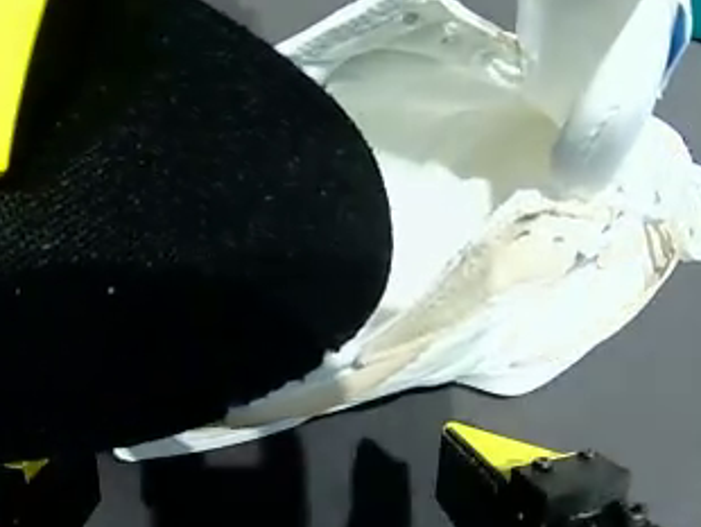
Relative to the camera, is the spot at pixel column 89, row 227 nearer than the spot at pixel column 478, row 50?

yep

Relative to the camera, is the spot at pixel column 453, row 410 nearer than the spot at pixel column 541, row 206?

nope

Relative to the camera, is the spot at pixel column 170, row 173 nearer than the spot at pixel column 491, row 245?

yep

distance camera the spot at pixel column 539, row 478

It's roughly 7.9 cm from the lens.

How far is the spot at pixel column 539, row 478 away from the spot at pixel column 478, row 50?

approx 10.1 cm

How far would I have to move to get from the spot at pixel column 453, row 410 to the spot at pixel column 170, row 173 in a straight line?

About 15.6 cm.

